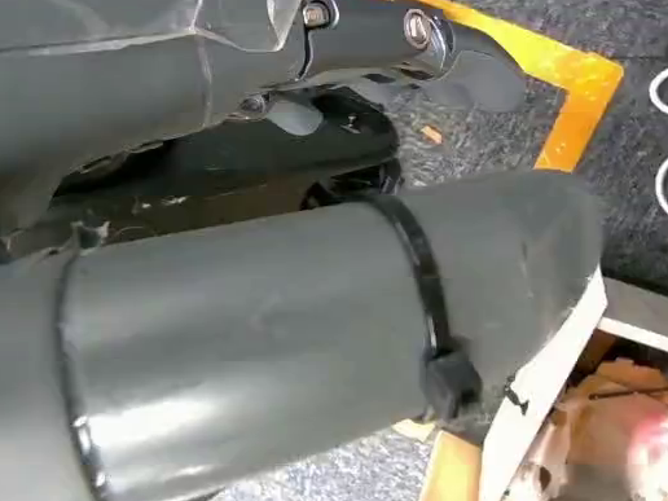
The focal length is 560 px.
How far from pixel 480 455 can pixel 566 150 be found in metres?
0.527

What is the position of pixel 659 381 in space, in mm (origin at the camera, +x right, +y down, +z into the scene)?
(425, 171, 686)

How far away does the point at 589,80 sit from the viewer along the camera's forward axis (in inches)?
23.40

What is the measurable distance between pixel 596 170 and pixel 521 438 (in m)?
0.355

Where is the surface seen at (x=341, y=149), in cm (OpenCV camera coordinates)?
(0.4, -5.2, 28.8)

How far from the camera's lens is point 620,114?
1.965 ft

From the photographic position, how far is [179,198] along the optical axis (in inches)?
8.67

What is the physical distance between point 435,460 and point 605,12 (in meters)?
0.680

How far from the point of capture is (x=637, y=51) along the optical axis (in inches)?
22.24

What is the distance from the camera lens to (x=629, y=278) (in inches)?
26.72

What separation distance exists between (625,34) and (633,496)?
24.45 inches

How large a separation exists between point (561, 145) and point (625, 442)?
0.425 meters

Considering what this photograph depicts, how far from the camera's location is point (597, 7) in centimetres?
55.9

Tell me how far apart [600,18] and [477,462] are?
677mm

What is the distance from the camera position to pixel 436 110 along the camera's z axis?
0.673m

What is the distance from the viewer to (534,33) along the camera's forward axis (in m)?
0.592

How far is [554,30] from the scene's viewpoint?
0.584m

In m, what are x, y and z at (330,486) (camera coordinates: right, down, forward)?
(-0.004, 0.458, 1.091)
